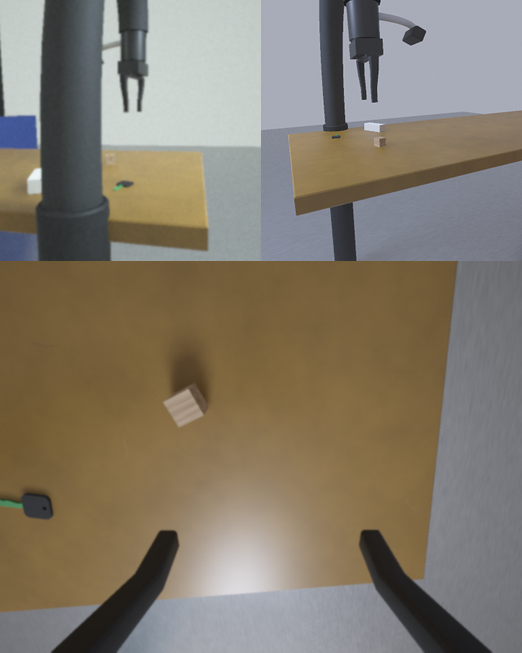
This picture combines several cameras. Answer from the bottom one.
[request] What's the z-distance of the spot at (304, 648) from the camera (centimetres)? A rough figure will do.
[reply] Depth: 131 centimetres.
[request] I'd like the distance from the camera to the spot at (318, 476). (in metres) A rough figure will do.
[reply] I'd say 0.28 metres.
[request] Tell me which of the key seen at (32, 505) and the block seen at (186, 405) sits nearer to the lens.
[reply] Pretty sure it's the block.
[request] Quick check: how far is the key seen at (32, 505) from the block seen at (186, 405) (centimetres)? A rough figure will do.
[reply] Roughly 19 centimetres.
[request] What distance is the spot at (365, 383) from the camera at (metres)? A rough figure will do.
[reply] Estimated at 0.24 metres.
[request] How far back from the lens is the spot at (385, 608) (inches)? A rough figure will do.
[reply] Maybe 47 inches.
